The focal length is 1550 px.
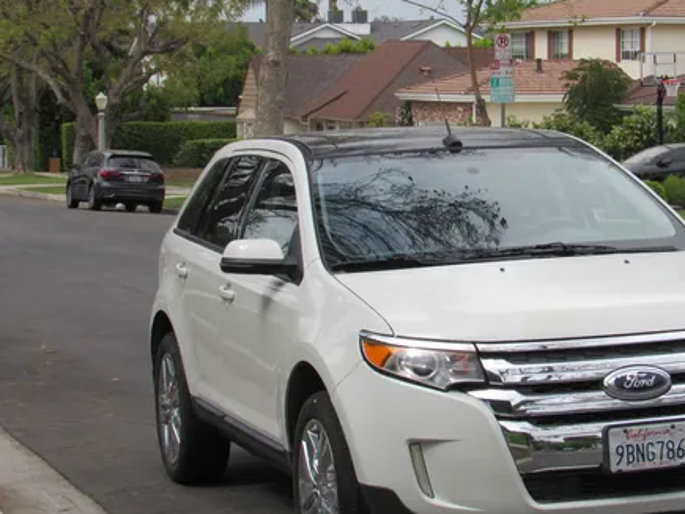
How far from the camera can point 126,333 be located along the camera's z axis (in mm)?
14567

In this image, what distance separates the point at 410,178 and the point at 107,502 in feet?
7.96

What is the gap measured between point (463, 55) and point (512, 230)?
65016 millimetres

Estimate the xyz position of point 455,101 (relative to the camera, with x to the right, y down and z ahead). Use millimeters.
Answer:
(4204, -5756, 57371)

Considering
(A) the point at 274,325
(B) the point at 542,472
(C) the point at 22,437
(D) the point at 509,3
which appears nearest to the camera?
(B) the point at 542,472

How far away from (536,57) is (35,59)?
1962cm

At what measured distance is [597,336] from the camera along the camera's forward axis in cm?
539

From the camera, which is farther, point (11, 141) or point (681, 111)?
point (11, 141)

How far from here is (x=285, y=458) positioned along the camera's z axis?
6463 millimetres

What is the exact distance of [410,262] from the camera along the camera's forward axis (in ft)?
20.4

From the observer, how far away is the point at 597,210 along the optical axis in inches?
268

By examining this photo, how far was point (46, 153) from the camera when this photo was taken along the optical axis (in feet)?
257

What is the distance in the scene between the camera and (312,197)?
22.2 feet

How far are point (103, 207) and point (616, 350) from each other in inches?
1538

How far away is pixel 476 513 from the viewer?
212 inches

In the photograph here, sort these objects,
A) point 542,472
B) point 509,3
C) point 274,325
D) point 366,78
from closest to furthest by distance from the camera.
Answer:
point 542,472 < point 274,325 < point 509,3 < point 366,78

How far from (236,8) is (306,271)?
5152 centimetres

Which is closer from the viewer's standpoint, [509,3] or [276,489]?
[276,489]

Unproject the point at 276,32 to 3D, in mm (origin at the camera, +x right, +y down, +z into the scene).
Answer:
(-1632, -5542, 38354)

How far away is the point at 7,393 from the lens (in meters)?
11.5

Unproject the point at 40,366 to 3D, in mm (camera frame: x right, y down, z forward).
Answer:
(-2458, 890, 12785)

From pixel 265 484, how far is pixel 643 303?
10.5 ft

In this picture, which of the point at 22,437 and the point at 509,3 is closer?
the point at 22,437
